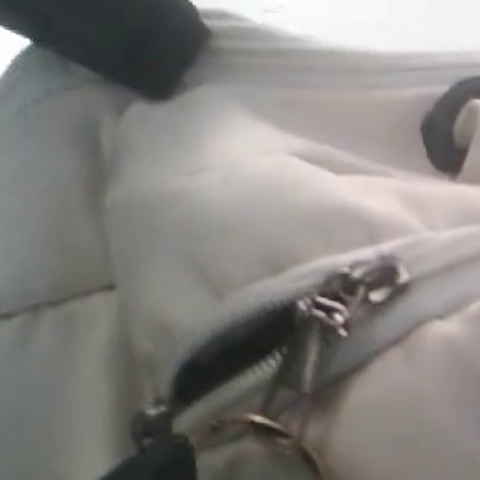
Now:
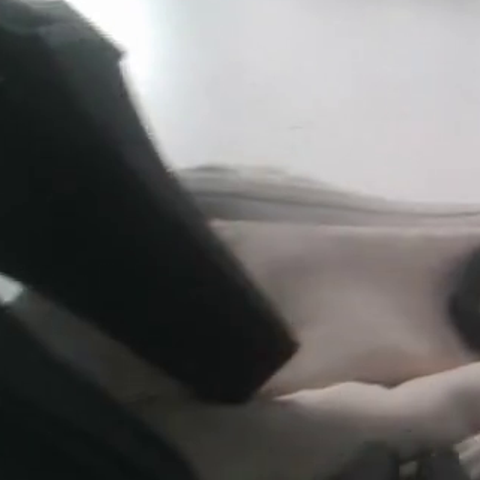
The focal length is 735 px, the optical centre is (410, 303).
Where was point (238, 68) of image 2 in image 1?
out of view
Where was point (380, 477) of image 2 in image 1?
on the gripper
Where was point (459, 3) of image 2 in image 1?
out of view
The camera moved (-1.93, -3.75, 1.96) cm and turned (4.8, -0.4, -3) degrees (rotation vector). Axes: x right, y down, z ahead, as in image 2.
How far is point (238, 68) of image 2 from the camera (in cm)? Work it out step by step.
Same point in image 1: out of view, so can't triangulate
Estimated depth ≈ 55.2 cm
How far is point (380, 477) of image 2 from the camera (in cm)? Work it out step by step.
Same point in image 1: it moves with the camera, so can't triangulate
Estimated depth ≈ 10.2 cm
